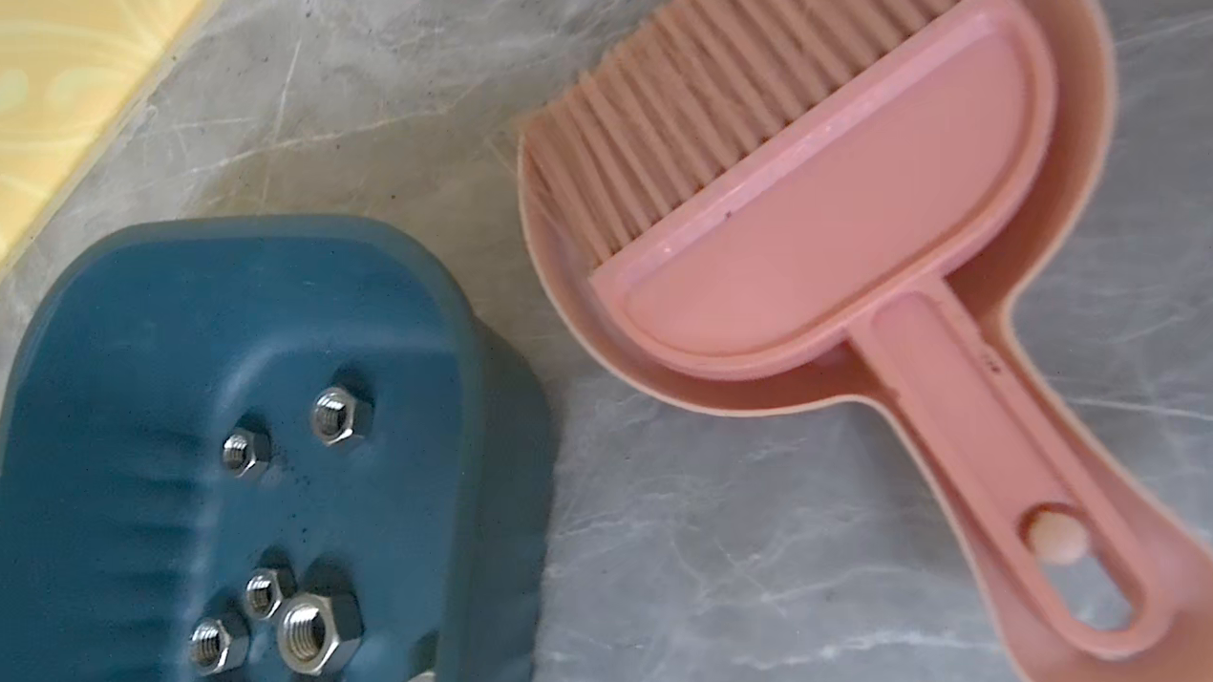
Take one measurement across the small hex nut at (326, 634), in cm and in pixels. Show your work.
Physical span ≈ 3.1 cm
Edge pixels: (275, 634), (361, 634)
Span in pixels = 361 - 275 = 86 px
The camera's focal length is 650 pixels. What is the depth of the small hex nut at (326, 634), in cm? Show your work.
Distance = focal length × physical span / span in pixels = 650 × 3.1 / 86 = 23.4 cm
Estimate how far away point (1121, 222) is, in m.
0.163
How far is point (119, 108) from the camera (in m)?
0.320
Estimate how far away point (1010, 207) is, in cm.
15.1
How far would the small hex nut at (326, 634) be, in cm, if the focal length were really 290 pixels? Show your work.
Distance = focal length × physical span / span in pixels = 290 × 3.1 / 86 = 10.5 cm
